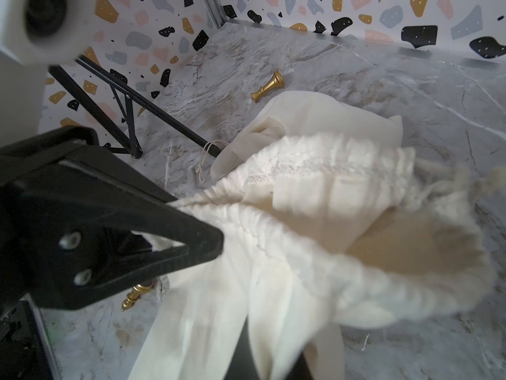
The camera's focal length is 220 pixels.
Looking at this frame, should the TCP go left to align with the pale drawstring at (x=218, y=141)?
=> Yes
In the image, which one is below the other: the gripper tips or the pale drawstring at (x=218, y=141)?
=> The gripper tips
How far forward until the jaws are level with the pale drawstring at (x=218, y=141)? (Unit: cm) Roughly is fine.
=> 35 cm
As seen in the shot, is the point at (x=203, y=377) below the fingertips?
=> Yes
